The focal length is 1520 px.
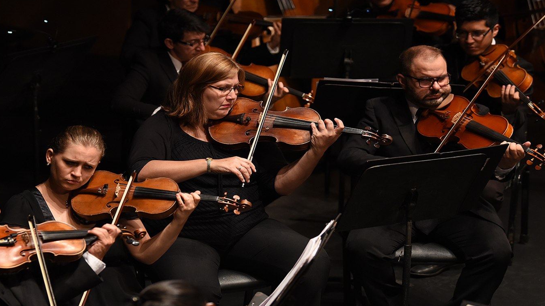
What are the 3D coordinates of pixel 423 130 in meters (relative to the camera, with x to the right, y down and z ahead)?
(0.67, -0.10, 6.76)

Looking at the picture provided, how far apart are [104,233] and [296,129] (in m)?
1.45

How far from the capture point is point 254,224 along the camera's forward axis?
632cm

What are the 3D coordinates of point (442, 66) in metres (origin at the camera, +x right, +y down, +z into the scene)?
(0.75, -0.38, 6.68)

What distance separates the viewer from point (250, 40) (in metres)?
9.93

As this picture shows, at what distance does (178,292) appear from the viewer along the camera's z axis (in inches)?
137

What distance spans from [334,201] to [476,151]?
15.1 ft

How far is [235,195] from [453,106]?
121 cm

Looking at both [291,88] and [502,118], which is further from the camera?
[291,88]

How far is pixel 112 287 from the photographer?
5594mm

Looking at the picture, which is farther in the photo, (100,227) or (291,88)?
(291,88)

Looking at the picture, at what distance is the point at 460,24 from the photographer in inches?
321

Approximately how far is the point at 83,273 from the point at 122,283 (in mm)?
682

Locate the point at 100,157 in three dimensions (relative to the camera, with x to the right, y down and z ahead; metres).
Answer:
(-0.65, 0.02, 5.74)

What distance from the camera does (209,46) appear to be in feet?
28.8

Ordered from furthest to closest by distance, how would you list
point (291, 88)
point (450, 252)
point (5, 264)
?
1. point (291, 88)
2. point (450, 252)
3. point (5, 264)

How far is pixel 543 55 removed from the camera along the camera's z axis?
11275 millimetres

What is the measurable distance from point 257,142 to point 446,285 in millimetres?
1832

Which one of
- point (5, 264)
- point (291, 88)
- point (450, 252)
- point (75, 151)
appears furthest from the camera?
point (291, 88)

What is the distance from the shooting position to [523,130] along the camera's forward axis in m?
7.71

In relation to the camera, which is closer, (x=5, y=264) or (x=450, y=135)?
(x=5, y=264)

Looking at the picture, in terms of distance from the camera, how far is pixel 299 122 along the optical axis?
630cm

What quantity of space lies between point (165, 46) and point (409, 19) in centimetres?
136
